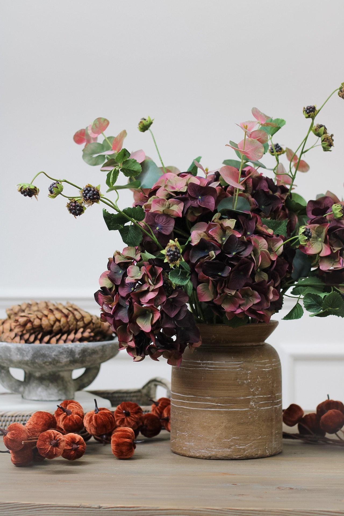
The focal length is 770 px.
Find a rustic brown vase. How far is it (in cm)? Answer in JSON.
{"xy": [228, 395], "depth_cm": 120.6}
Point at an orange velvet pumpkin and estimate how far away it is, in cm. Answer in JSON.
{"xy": [99, 421], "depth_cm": 125.9}
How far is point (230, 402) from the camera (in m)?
1.205
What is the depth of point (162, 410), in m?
1.416
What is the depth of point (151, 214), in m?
1.184
